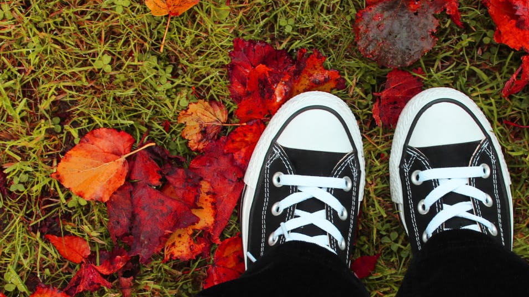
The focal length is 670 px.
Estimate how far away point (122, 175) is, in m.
0.573
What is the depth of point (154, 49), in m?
0.579
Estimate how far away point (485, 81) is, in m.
0.586
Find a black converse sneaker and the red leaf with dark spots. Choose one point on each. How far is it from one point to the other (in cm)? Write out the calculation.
Black converse sneaker: pixel (303, 178), depth ≈ 60.1 cm
Red leaf with dark spots: pixel (405, 22), depth ≈ 55.9 cm
Offset across the image ≈ 15.5 cm
Depth offset = 60.1 − 55.9 = 4.2 cm
Distance = √(offset across the image² + depth offset²) = √(15.5² + 4.2²) = 16.1 cm
